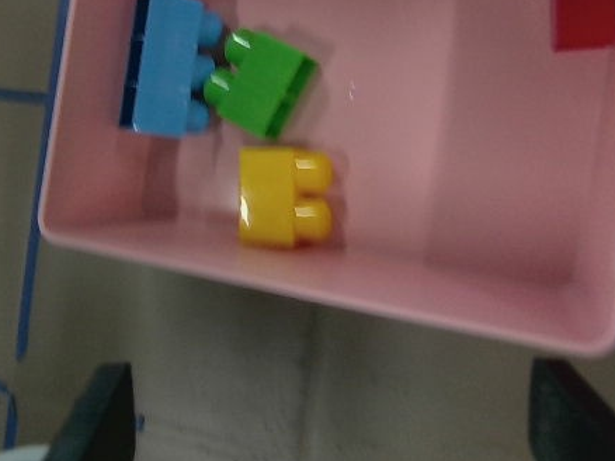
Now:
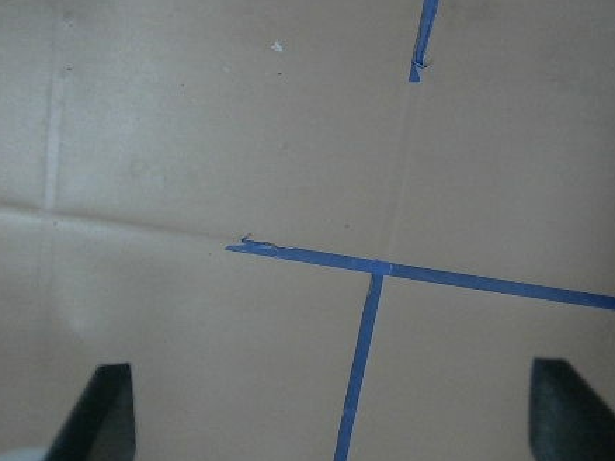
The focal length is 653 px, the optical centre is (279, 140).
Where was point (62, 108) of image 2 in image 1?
out of view
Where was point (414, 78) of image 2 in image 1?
out of view
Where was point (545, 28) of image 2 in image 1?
out of view
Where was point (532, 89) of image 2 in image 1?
out of view
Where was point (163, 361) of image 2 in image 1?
out of view
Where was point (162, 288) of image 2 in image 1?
out of view
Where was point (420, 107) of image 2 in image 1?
out of view
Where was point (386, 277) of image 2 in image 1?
out of view
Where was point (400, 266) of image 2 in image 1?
out of view
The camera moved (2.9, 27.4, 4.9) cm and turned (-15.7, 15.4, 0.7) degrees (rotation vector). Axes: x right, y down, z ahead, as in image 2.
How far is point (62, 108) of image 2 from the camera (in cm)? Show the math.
In image 1: out of view, so can't triangulate
Depth ≈ 46.4 cm
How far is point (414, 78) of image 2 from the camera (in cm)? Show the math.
In image 1: out of view, so can't triangulate
Depth ≈ 44.6 cm
